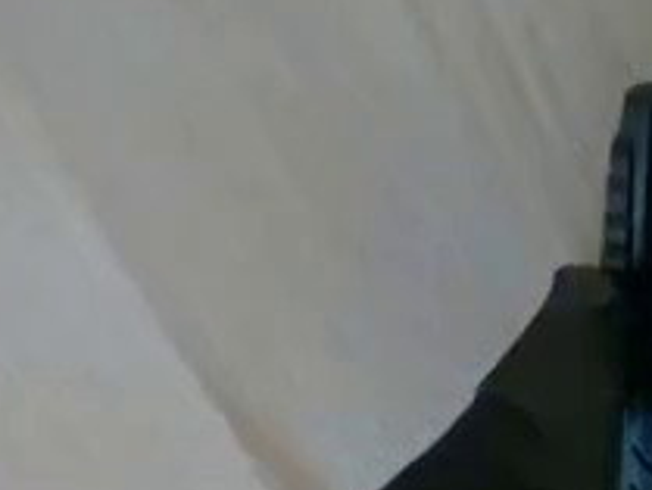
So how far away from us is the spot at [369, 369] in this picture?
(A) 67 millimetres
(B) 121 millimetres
(B) 121 millimetres
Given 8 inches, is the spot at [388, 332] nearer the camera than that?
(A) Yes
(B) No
(A) Yes
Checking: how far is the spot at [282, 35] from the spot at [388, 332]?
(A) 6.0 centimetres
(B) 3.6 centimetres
(B) 3.6 centimetres
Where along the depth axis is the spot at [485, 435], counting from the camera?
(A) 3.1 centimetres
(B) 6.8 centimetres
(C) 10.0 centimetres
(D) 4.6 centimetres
(B) 6.8 centimetres
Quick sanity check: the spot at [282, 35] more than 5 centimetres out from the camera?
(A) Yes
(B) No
(A) Yes
